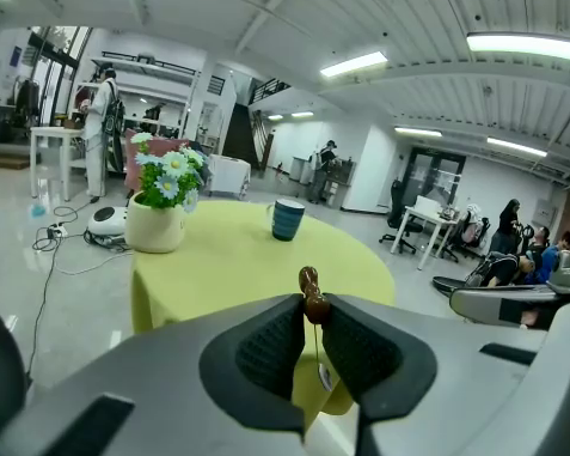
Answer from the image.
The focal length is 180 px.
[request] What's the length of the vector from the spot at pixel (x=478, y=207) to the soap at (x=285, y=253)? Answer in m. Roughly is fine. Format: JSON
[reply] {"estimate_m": null}
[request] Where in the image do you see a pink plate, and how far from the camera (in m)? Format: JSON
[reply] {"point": null, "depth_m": null}
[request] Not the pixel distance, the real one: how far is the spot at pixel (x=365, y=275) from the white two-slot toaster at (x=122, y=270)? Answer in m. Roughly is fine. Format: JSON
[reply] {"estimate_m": null}
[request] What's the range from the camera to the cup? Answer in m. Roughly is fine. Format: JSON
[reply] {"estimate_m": 0.5}
